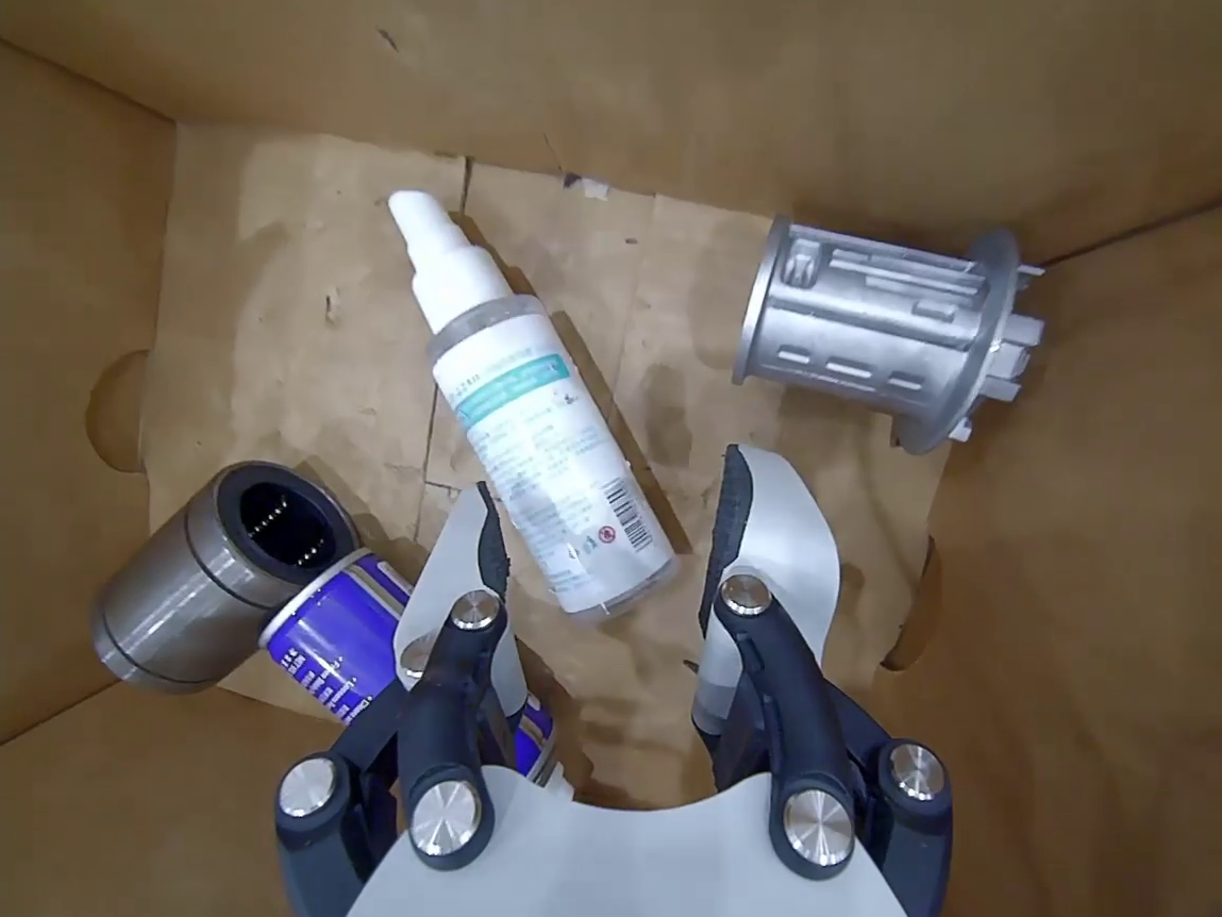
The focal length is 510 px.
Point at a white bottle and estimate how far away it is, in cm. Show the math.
Pixel: (529, 405)
Edges: (405, 191), (631, 601)
Apparent span = √((631 − 405)² + (601 − 191)²) = 468 px
Physical span ≈ 13.8 cm
Depth = focal length × physical span ÷ apparent span = 510 × 13.8 ÷ 468 = 15.0 cm
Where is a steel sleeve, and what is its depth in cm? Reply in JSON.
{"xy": [201, 579], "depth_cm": 14.7}
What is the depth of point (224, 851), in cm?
15.1
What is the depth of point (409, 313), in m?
0.174
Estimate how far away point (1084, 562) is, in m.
0.100
